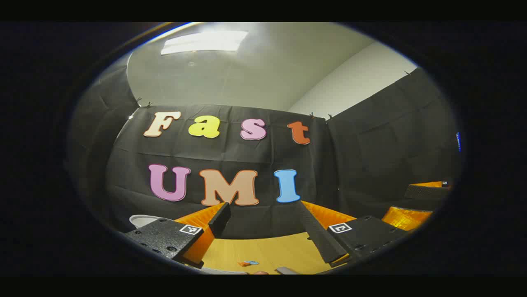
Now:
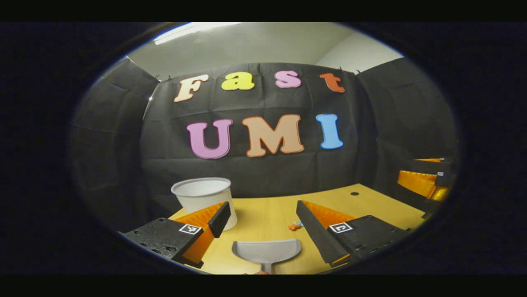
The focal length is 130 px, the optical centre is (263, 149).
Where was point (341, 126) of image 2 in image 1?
[299, 181]
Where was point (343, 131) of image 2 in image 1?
[301, 185]
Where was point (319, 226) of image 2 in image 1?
on the gripper
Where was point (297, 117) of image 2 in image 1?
[254, 173]
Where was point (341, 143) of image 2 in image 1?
[297, 197]
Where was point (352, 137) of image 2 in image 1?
[311, 190]
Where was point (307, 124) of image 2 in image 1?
[264, 180]
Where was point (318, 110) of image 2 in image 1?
[278, 165]
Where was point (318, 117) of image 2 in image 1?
[276, 172]
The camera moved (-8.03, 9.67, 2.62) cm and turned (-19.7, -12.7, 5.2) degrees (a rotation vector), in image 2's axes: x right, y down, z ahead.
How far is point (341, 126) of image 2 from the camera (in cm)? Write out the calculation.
In image 1: (299, 181)
Lens distortion: too large to triangulate
Depth ~ 74.8 cm
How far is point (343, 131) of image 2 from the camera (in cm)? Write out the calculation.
In image 1: (301, 185)
Lens distortion: too large to triangulate
Depth ~ 74.8 cm
